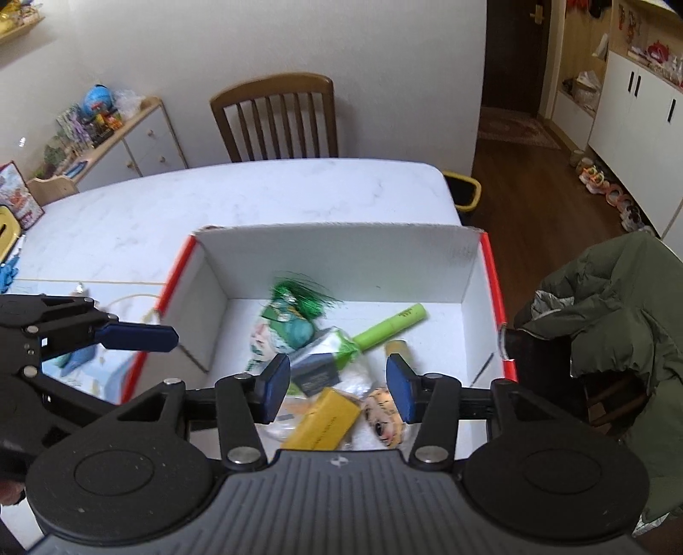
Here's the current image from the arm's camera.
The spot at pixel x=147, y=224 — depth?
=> 20 inches or so.
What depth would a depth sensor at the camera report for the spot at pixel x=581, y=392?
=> Roughly 20 inches from the viewpoint.
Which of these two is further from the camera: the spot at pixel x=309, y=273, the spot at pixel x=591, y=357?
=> The spot at pixel x=591, y=357, it's more distant.
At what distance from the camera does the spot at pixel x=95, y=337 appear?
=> Looks like 6 inches.
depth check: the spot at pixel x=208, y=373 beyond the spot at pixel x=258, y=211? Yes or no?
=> No.
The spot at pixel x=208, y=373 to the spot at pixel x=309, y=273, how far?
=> 6 inches
